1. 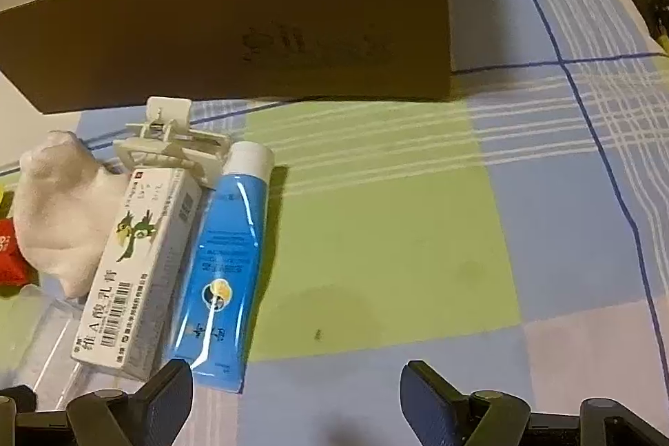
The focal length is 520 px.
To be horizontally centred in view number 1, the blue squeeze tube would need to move right.
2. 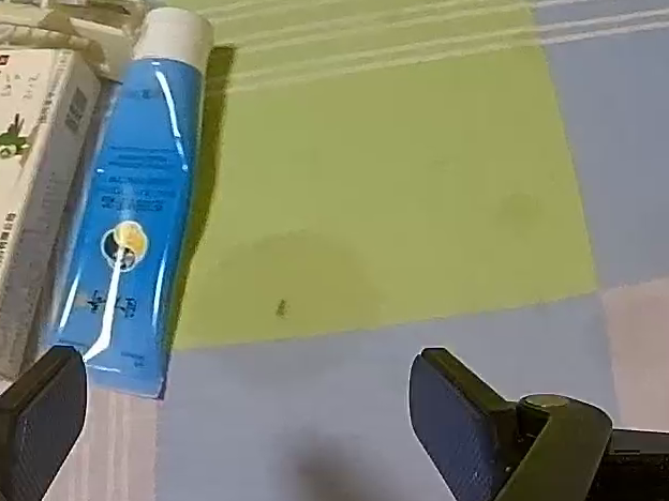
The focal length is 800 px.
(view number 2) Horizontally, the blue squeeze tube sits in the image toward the left.
